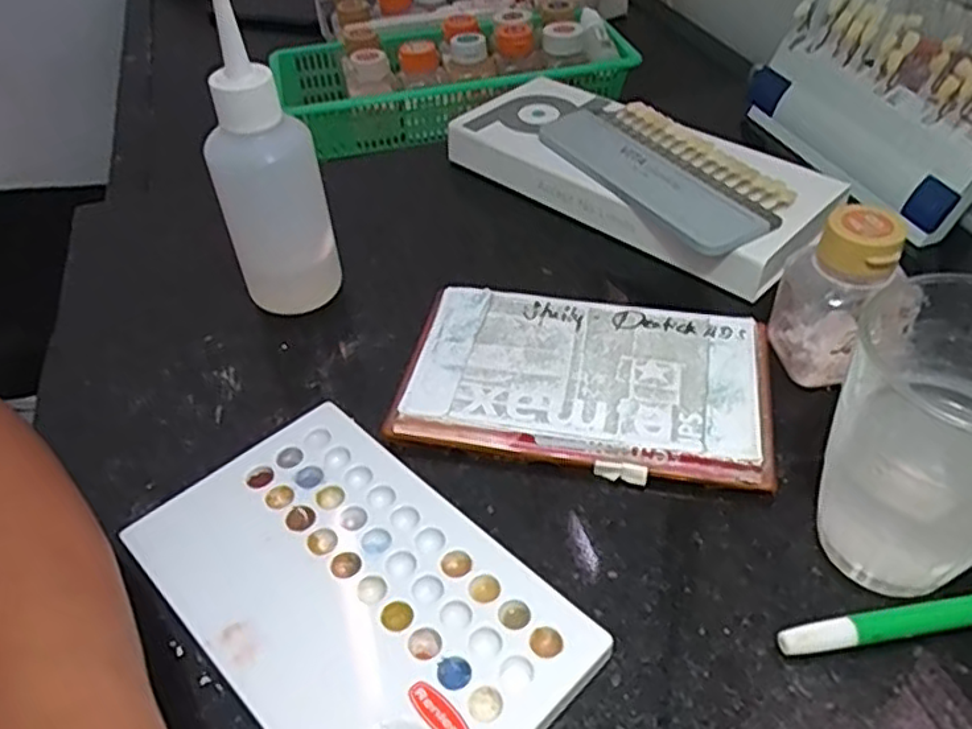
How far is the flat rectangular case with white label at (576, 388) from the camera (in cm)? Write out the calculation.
Opposite edges: (405, 371), (772, 413)
True size ≈ 15.9 cm
Size in the image = √((772 − 405)² + (413 − 371)²) = 369 px
Focal length ≈ 760 px
Depth = focal length × true size / size in the image = 760 × 15.9 / 369 = 32.7 cm
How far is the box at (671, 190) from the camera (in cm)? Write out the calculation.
Opposite edges: (486, 102), (808, 244)
True size ≈ 20.0 cm
Size in the image = √((808 − 486)² + (244 − 102)²) = 352 px
Depth = focal length × true size / size in the image = 760 × 20.0 / 352 = 43.2 cm
